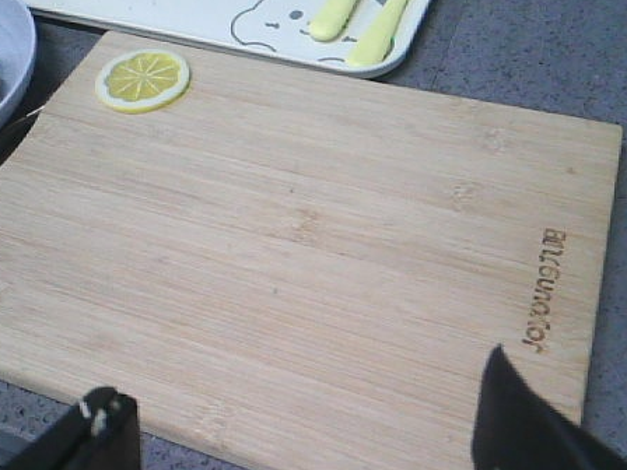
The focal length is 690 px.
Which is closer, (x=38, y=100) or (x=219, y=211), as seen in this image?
(x=219, y=211)

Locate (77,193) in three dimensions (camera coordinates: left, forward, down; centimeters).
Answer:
(13.0, 37.5, -2.3)

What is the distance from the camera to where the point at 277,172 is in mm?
379

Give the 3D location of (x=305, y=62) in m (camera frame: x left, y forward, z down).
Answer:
(0.005, 0.440, -0.110)

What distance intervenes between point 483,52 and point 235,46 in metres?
0.162

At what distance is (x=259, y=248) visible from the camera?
34.8cm

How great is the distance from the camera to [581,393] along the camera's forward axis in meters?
0.293

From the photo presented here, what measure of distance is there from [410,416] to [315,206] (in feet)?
0.404

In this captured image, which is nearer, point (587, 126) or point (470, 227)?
point (470, 227)

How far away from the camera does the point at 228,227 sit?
1.172ft

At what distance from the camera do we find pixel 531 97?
0.429 m

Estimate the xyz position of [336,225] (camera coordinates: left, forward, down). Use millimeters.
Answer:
(-12, 354, -5)

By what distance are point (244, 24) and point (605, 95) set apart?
23.9 cm

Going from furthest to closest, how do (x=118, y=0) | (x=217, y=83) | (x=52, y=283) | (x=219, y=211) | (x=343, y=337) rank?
(x=118, y=0), (x=217, y=83), (x=219, y=211), (x=52, y=283), (x=343, y=337)

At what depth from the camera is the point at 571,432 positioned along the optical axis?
92 mm

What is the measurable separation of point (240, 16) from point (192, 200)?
18.2 cm

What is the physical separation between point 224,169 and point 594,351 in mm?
208

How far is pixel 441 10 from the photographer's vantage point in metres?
0.488

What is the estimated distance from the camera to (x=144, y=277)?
0.340 meters

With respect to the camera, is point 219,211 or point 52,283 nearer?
point 52,283

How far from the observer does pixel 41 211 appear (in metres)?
0.368

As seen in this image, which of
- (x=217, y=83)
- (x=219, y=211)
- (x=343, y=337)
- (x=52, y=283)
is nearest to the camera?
(x=343, y=337)

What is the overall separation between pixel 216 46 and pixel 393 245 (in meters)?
0.199
